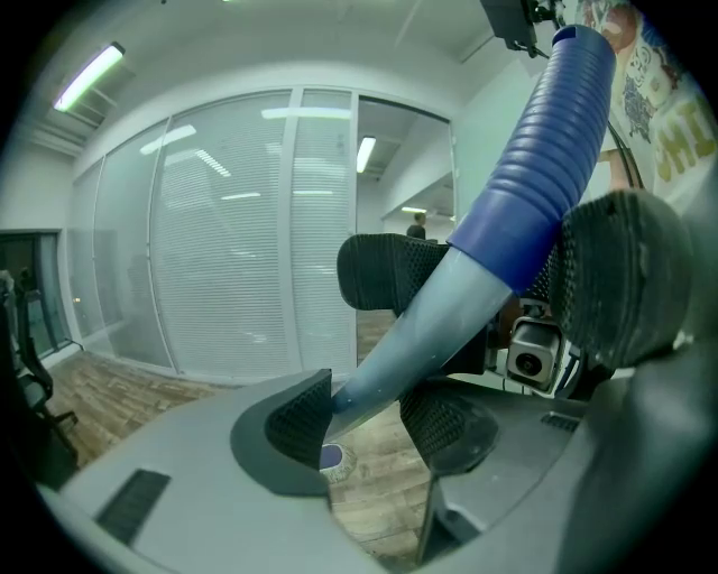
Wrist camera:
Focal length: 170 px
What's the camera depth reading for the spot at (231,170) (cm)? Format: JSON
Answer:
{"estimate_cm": 95}
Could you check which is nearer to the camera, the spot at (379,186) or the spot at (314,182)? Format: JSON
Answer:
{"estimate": "spot at (314,182)"}
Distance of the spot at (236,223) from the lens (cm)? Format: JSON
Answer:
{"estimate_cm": 104}
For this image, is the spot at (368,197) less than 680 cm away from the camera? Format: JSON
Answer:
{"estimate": true}
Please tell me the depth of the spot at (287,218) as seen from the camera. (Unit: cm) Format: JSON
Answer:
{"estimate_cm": 113}
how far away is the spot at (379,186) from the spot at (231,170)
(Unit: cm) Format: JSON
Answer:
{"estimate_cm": 517}
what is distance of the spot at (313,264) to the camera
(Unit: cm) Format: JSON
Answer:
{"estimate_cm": 124}
